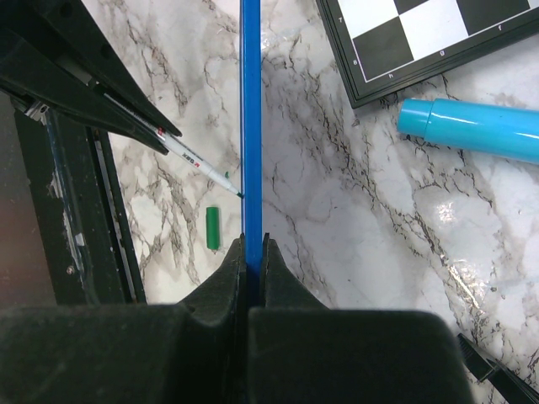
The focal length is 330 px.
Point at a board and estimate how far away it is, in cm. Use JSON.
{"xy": [390, 44], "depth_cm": 24.2}
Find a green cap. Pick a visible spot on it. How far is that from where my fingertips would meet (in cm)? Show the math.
Where the fingertips would meet: pixel (258, 247), depth ≈ 14.9 cm
Green cap: pixel (212, 212), depth ≈ 33.0 cm
Ahead = object depth − fingertip depth = 33.0 − 14.9 = 18.1 cm
Right of the fingertips ≈ -5.3 cm
Down from the fingertips ≈ -1.1 cm
Straight-line distance = √(ahead² + right² + down²) = √(18.1² + (-5.3)² + (-1.1)²) = 18.9 cm
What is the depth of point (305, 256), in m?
0.30
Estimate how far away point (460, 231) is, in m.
0.25
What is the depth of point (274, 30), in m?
0.30
